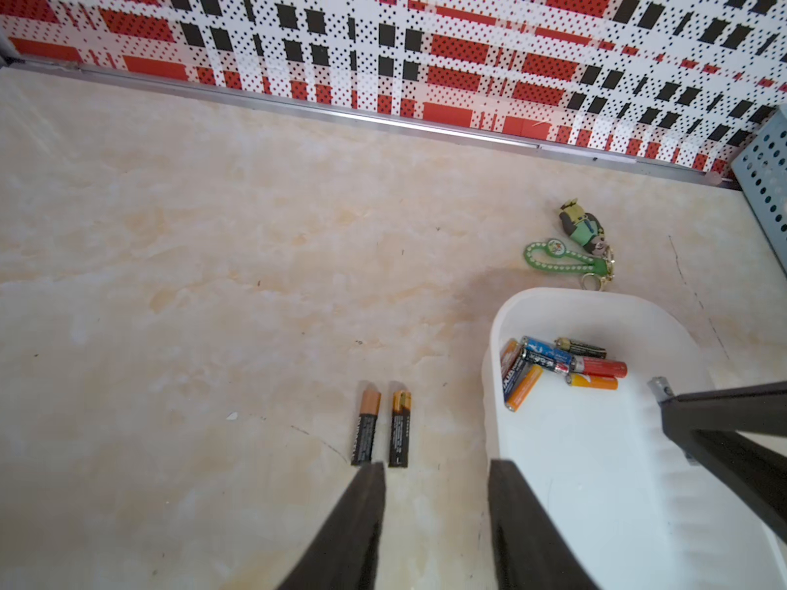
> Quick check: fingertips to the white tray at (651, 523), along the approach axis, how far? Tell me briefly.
Approximately 3.3 inches.
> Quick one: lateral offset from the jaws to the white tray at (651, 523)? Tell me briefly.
About 6.4 inches to the right, I think.
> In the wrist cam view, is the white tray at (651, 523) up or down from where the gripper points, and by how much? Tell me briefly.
Jog 6.6 inches down.
